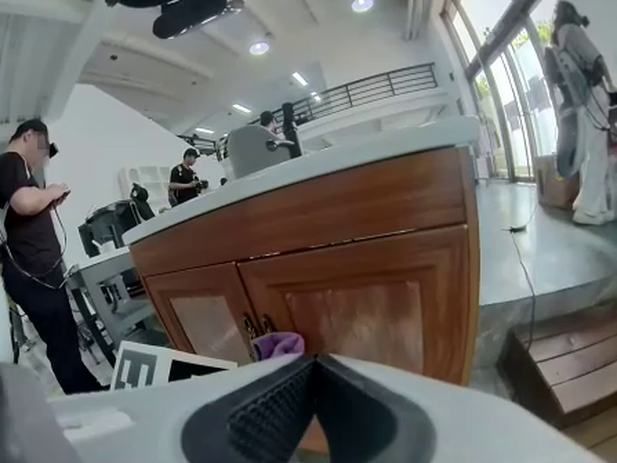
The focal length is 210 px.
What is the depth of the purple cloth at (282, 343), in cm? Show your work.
Actual size: about 6.3 cm
Opposite edges: (255, 348), (303, 341)
Size in the image = sqrt((303 - 255)^2 + (348 - 341)^2) = 49 px
Depth = focal length * actual size / size in the image = 210 * 6.3 / 49 = 27.0 cm
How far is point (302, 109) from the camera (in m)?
5.661
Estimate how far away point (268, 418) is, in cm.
6.9
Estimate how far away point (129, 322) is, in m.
0.806
